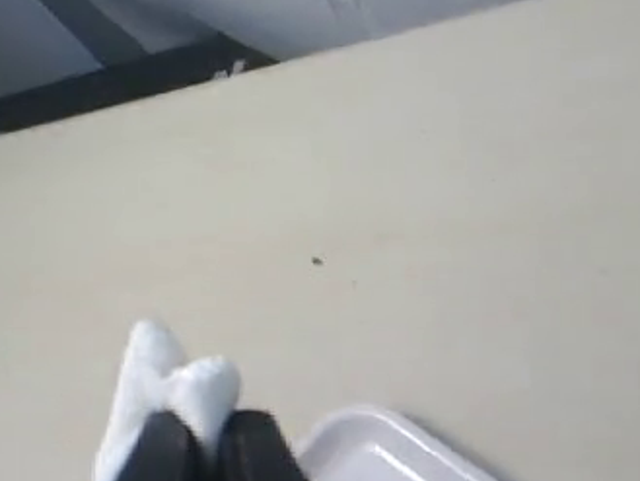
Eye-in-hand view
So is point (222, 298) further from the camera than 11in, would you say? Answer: Yes.
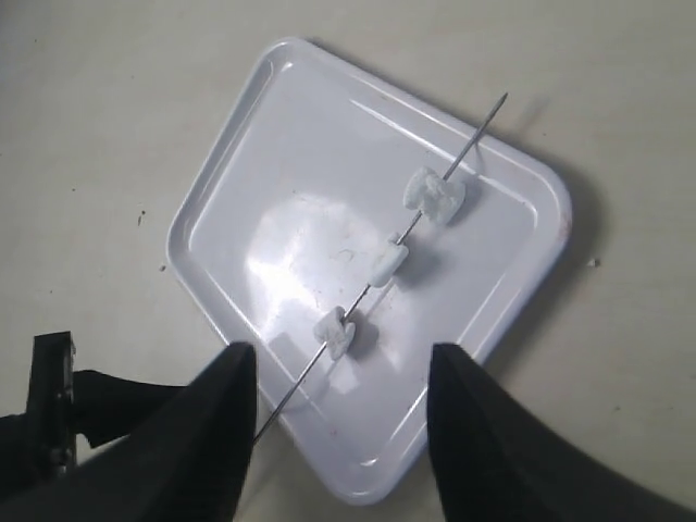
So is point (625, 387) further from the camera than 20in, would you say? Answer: No.
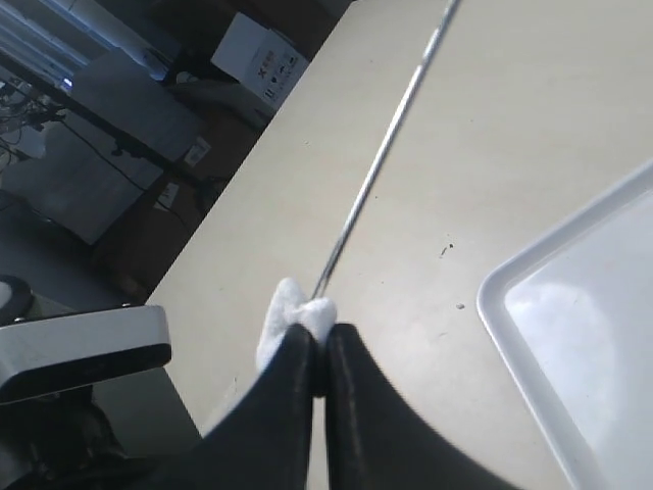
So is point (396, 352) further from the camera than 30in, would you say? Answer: No.
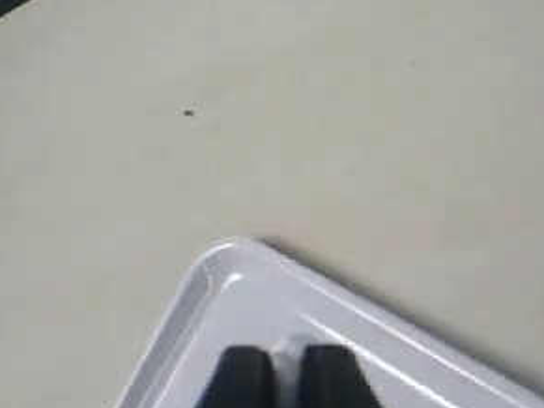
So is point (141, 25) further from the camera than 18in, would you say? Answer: Yes.
